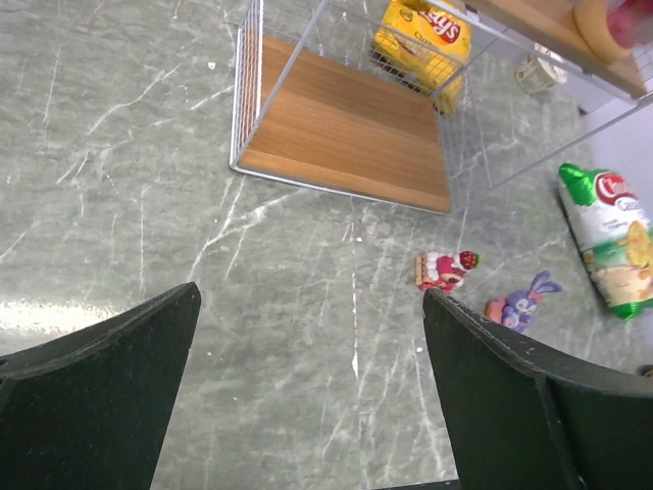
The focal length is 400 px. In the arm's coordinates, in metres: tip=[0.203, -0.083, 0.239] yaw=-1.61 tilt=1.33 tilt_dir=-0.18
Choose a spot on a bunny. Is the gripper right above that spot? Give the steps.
Bunny: pixel (517, 310)
Where the gripper would land: (184, 362)
Error right in the picture: about 0.384 m
Error up in the picture: about 0.087 m
Picture right, in the arm's axes = (cos(yaw), sin(yaw)) = (cos(-1.61), sin(-1.61)) = (-0.039, -0.999)
Picture up, in the arm's axes = (-sin(yaw), cos(yaw)) = (0.999, -0.039)
Move = error right * picture right + error up * picture up = 0.384 * (-0.039, -0.999) + 0.087 * (0.999, -0.039) = (0.072, -0.387) m
New position = tip + move = (0.203, -0.083) + (0.072, -0.387) = (0.275, -0.470) m
Length of the move = sqrt(0.072^2 + (-0.387)^2) = 0.394 m
Lined up (within 0.02 m)? 0.394 >= 0.02, so no
